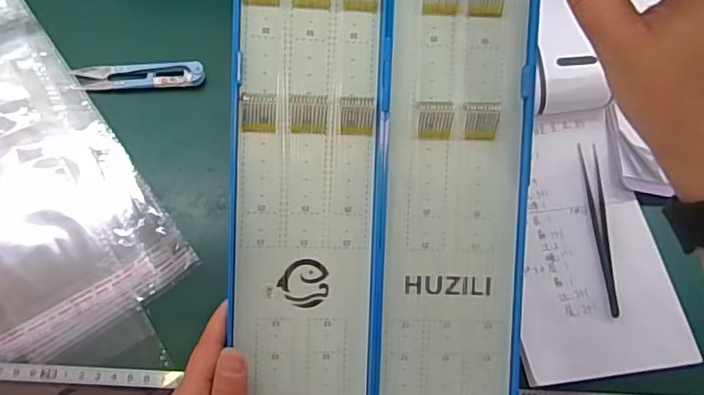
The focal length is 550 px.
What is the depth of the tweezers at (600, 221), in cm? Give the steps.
Opposite edges: (583, 151), (612, 318)
Actual size parallel to the image plane ≈ 12.1 cm
Apparent size = √((612 − 583)² + (318 − 151)²) = 169 px
Depth = focal length × actual size ÷ apparent size = 550 × 12.1 ÷ 169 = 39.4 cm
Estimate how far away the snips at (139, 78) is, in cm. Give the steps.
Opposite edges: (76, 79), (206, 75)
Actual size parallel to the image plane ≈ 10.0 cm
Apparent size = √((206 − 76)² + (79 − 75)²) = 130 px
Depth = focal length × actual size ÷ apparent size = 550 × 10.0 ÷ 130 = 42.3 cm
